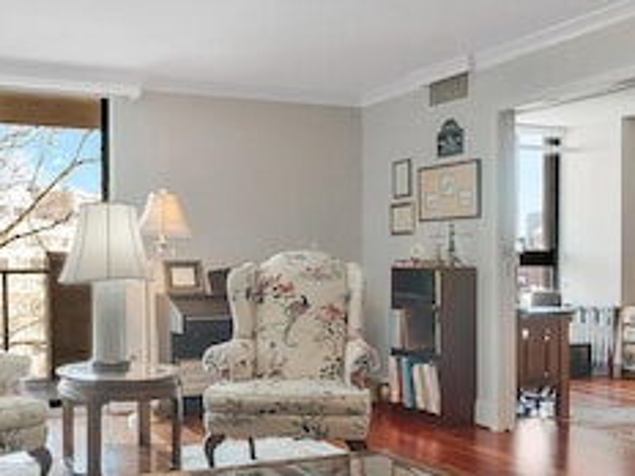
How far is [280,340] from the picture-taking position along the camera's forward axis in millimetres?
4283

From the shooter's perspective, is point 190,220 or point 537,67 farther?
point 190,220

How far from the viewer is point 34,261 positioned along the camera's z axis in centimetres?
543

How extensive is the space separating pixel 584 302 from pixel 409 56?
380cm

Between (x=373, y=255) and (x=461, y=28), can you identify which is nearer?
(x=461, y=28)

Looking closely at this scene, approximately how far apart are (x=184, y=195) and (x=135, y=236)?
212 centimetres

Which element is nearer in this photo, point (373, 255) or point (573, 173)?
point (373, 255)

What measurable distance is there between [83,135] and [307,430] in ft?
9.55

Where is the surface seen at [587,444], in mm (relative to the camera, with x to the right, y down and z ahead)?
(1499, 1167, 4721)

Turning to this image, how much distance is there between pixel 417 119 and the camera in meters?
5.83

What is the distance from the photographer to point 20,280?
17.7 feet

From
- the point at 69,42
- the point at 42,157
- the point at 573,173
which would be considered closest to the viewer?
the point at 69,42

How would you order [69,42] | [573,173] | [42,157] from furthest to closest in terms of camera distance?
1. [573,173]
2. [42,157]
3. [69,42]

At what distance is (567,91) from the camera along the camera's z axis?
4640mm

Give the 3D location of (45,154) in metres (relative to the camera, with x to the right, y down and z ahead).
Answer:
(-1.86, -0.56, 5.50)

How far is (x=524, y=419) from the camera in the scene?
214 inches

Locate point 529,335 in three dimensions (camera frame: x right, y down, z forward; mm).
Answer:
(1494, 701, 5998)

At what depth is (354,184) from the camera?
6459 mm

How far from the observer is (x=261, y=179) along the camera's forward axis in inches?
239

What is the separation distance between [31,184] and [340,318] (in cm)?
245

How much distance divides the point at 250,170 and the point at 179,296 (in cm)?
115

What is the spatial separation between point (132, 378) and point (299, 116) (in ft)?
10.4

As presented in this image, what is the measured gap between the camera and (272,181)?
6.12 metres
